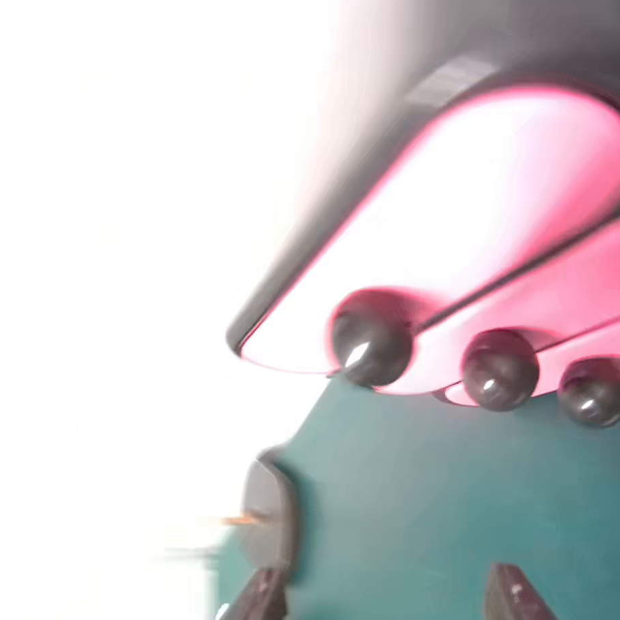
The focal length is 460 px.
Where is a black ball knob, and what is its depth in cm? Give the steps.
Location: (498, 369)
Opposite edges: (461, 370), (538, 370)
Size in pixels = 538 - 461 = 77 px
Actual size ≈ 2.7 cm
Depth = focal length × actual size / size in pixels = 460 × 2.7 / 77 = 16.1 cm
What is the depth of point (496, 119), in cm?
8.3
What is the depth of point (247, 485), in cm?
62.3
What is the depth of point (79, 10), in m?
0.287
